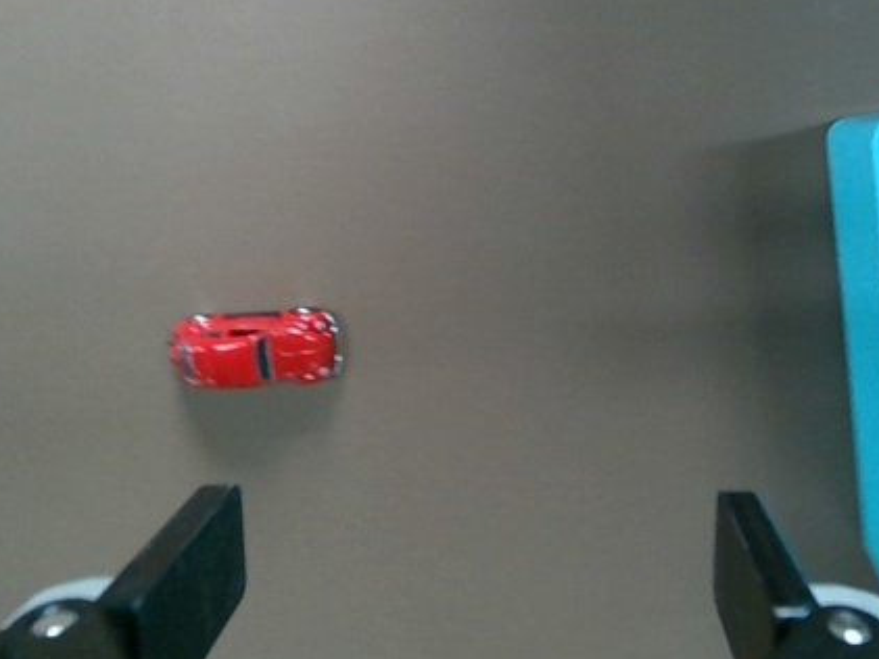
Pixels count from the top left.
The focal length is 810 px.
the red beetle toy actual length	3.9 inches
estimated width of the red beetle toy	1.6 inches
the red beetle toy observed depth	18.1 inches
